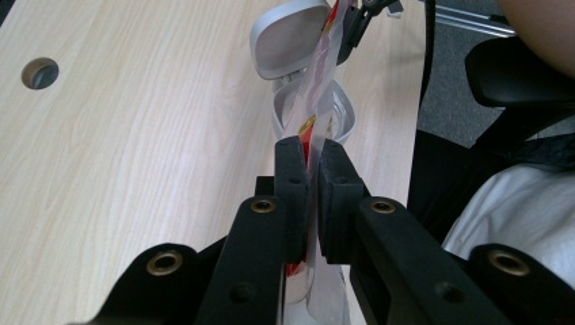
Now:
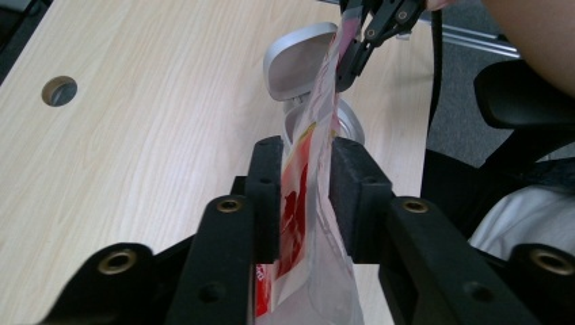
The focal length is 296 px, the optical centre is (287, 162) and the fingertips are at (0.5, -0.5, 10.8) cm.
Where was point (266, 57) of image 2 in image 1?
[252, 33]
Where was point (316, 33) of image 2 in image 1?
[305, 6]
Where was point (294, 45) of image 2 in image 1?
[282, 19]
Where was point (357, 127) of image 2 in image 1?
[348, 108]
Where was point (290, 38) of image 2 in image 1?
[277, 12]
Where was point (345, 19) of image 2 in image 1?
out of view
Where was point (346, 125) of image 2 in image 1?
[337, 105]
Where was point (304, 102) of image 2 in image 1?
[294, 81]
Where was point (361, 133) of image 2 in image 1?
[351, 114]
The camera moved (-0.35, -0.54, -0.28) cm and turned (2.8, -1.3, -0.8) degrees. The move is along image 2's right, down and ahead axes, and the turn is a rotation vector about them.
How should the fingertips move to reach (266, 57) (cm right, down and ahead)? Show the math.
Match in image 1: (252, 33)
Lens distortion: small
With the camera's turn undone = (252, 33) rotated by (-2.8, 1.3, 0.8) degrees = (261, 50)
Shift in y = 50 − 57 = -7 px, too small to triangulate
Estimated depth ≈ 23.6 cm
Right of the camera = (x − centre x) × depth ÷ focal length = (266 − 287) × 23.6 ÷ 296 = -1.7 cm
Down from the camera = (y − centre y) × depth ÷ focal length = (57 − 162) × 23.6 ÷ 296 = -8.4 cm
Offset = (right, down, depth) − fingertips = (-1.7, -8.4, 23.6) − (0.5, -0.5, 10.8) = (-2.2, -7.9, 12.8) cm
Between the fingers? no
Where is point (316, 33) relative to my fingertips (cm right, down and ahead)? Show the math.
Match in image 1: (305, 6)
Lens distortion: small
With the camera's turn undone = (305, 6) rotated by (-2.8, 1.3, 0.8) degrees = (313, 24)
Shift in y = 24 − 33 = -9 px, too small to triangulate
Estimated depth ≈ 22.6 cm
Right of the camera ≈ 2.2 cm
Down from the camera ≈ -10.0 cm
Offset = (right, down, depth) − fingertips = (2.2, -10.0, 22.6) − (0.5, -0.5, 10.8) = (1.7, -9.5, 11.8) cm
Between the fingers? no
